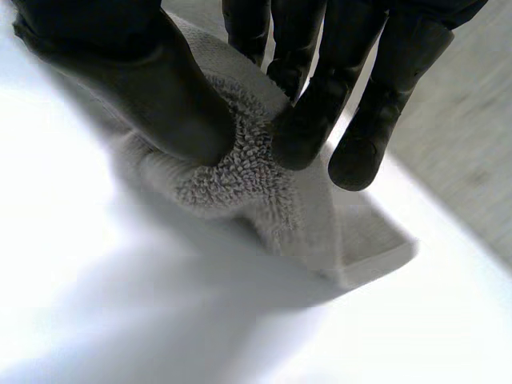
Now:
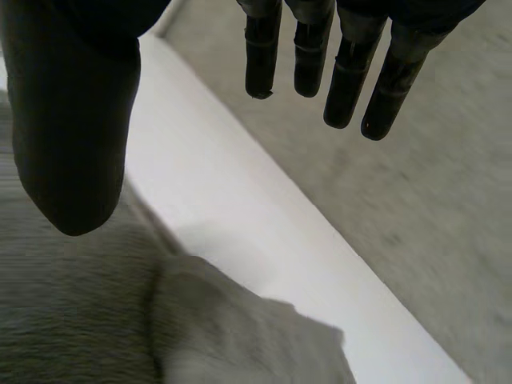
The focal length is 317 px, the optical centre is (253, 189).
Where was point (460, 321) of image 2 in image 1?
out of view
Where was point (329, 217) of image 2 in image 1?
[399, 159]
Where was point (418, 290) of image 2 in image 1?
[509, 234]
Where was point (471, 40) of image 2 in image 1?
out of view
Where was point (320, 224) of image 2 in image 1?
[387, 164]
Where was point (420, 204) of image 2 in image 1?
[510, 134]
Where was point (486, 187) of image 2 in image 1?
out of view
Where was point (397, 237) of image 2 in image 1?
[480, 174]
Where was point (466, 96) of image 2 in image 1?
out of view
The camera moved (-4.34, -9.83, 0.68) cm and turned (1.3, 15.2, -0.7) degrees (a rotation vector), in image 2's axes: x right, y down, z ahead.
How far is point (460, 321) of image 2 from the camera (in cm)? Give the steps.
In image 1: out of view, so can't triangulate
Depth ≈ 55.0 cm
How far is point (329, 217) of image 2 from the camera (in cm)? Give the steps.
In image 1: (399, 159)
Lens distortion: small
Without the rotation = (399, 159) rotated by (-1.3, -15.2, 0.7) degrees = (306, 170)
Disparity in y = 170 − 217 = -47 px
Pixels from centre = 170 − 189 = -19 px
Depth = (focal length × move down − pixels from centre × move ahead) / disparity = (317 × (-9.83) − (-19) × 0.68) / (-47) = (-3116.11 − (-12.92)) / (-47) = -3103.19 / (-47) = 66.0 cm
